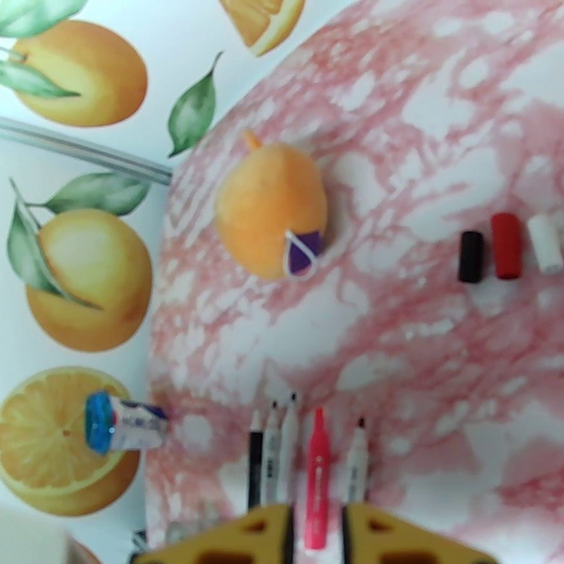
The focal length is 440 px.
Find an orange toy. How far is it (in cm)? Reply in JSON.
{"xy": [272, 206], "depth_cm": 31.3}
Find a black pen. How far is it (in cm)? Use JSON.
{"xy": [255, 438], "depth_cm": 38.5}
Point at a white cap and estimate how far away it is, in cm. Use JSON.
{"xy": [545, 243], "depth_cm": 21.1}
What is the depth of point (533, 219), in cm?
21.7
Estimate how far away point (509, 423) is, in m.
0.22
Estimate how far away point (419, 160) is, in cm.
30.9
